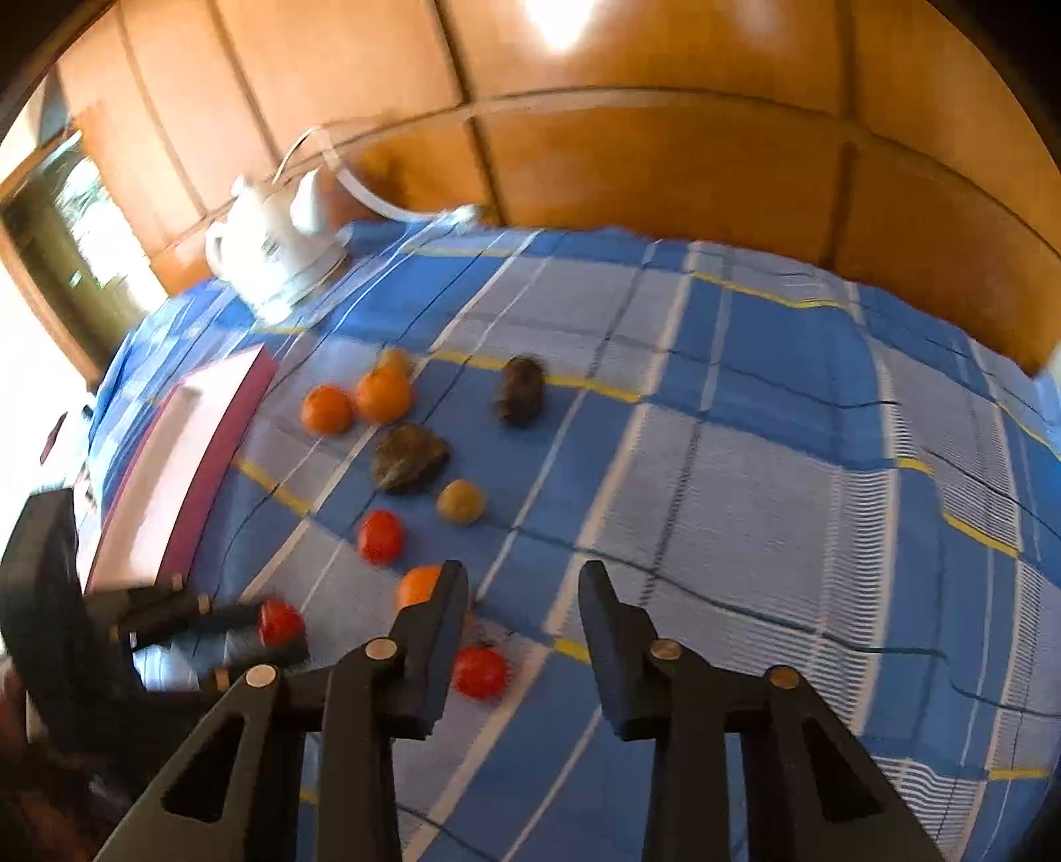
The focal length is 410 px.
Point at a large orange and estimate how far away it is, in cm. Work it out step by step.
Pixel: (384, 390)
Edge pixels: (363, 415), (404, 374)
Span in the image = √((404 − 363)² + (415 − 374)²) = 58 px
True span ≈ 3.9 cm
Depth = focal length × true span ÷ span in the image = 410 × 3.9 ÷ 58 = 27.6 cm
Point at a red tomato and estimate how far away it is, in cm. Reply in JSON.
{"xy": [481, 672], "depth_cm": 15.5}
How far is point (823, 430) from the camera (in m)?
0.205
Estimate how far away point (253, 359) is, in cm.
31.9
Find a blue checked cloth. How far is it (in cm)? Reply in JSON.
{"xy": [794, 465], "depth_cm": 19.9}
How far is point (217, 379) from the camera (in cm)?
36.6
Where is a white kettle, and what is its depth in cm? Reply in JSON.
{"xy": [274, 249], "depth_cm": 35.9}
